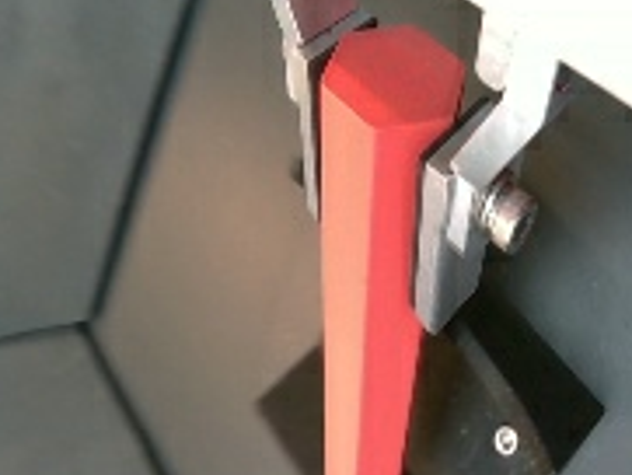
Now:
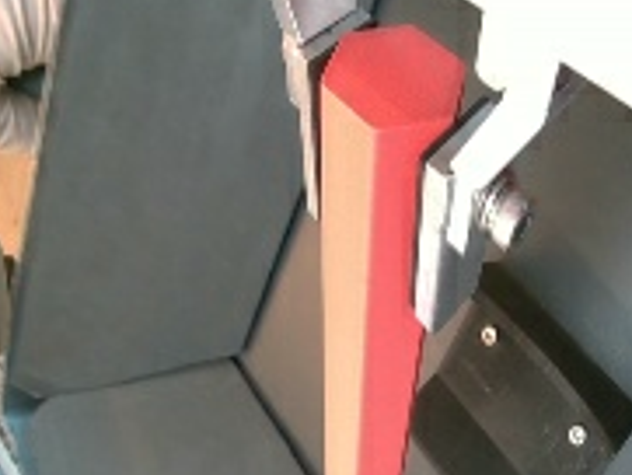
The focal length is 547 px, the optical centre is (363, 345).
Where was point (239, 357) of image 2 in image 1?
[88, 326]
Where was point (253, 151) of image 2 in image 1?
[82, 37]
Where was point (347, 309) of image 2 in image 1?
moved
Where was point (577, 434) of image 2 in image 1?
[506, 439]
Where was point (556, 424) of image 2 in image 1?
[477, 423]
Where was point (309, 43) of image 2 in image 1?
moved
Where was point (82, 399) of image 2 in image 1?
out of view
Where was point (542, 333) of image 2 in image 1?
hidden
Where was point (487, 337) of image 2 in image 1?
hidden
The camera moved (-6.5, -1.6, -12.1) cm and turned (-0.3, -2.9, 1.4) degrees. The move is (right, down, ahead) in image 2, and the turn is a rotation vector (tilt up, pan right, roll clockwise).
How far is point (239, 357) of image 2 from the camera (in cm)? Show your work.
In image 1: (88, 326)
Lens distortion: small
With the camera's turn undone = (88, 326) rotated by (0.3, 2.9, -1.4) degrees = (121, 330)
Parallax in x = 121 - 239 = -118 px
Pixels from centre = 121 - 363 = -242 px
Depth = (focal length × move right - pixels from centre × move ahead) / parallax = (547 × (-6.5) - (-242) × (-12.1)) / (-118) = (-3555.5 - 2928.2) / (-118) = -6483.7 / (-118) = 54.9 cm
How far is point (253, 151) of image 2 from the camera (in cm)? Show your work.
In image 1: (82, 37)
Lens distortion: small, but non-square pixels can throw off triangulation
Depth by eye ≈ 45.5 cm
